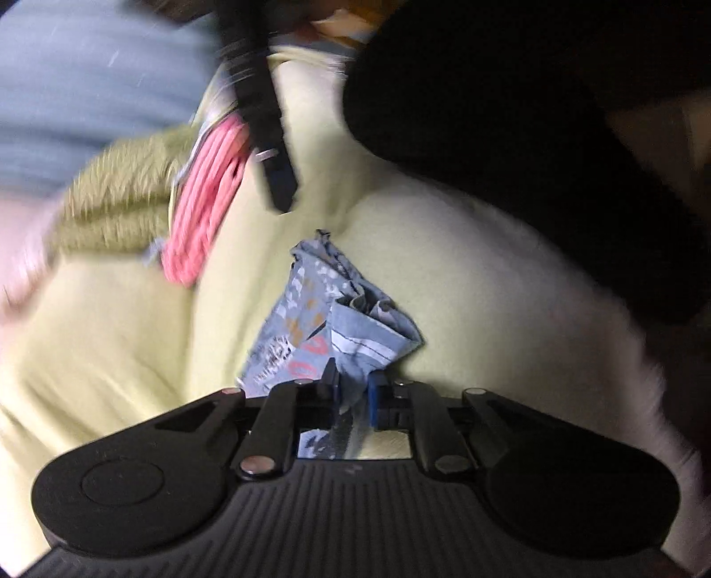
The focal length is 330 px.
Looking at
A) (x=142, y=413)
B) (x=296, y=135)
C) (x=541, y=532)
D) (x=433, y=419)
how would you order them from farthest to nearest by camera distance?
(x=142, y=413) → (x=296, y=135) → (x=433, y=419) → (x=541, y=532)

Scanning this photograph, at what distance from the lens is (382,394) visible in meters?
0.107

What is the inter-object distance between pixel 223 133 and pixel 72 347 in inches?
20.39

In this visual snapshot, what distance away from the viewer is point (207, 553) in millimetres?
37

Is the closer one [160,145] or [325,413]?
[325,413]

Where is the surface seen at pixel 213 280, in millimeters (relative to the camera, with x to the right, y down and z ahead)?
(-260, -25, 573)

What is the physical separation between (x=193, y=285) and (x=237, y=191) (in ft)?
0.982

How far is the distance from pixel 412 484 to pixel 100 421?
25.86 inches

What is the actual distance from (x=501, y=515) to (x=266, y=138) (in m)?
0.195

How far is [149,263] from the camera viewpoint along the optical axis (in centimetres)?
69.8

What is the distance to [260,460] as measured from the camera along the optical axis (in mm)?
62

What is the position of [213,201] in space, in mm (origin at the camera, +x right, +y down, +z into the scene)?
(-278, -182, 596)

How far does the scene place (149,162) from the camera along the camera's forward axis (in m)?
0.600

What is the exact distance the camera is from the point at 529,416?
76mm

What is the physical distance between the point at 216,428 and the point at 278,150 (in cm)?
15.9

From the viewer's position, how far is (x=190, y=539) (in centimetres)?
3.9

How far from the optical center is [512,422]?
0.254ft

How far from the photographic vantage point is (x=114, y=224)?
0.624 m

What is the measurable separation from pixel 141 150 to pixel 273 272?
596mm

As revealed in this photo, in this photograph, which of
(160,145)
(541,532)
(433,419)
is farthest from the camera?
(160,145)

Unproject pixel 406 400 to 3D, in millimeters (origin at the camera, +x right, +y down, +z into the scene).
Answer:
(16, 33, 101)

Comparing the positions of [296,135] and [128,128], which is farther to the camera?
[128,128]

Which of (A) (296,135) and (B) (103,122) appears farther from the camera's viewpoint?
(B) (103,122)
